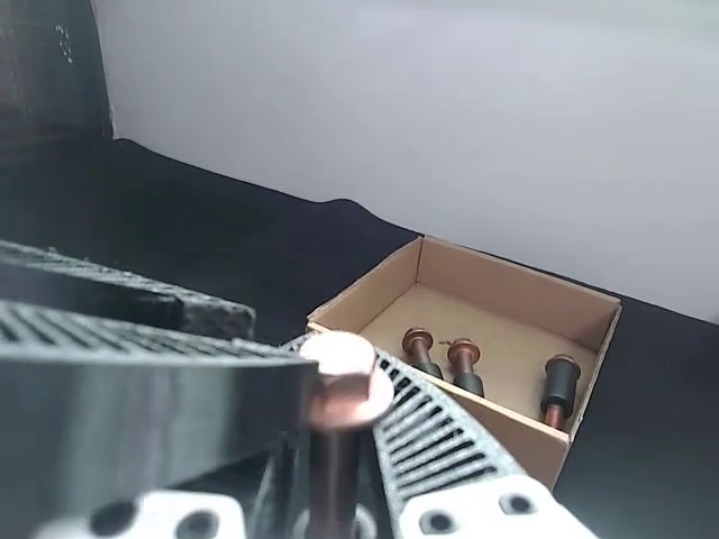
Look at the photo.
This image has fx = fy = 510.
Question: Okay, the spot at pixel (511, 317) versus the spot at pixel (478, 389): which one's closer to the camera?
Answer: spot at pixel (478, 389)

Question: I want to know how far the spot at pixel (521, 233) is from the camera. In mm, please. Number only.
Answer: 463

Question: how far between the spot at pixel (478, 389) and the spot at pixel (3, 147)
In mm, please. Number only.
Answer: 619

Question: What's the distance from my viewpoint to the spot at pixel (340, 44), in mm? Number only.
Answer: 480

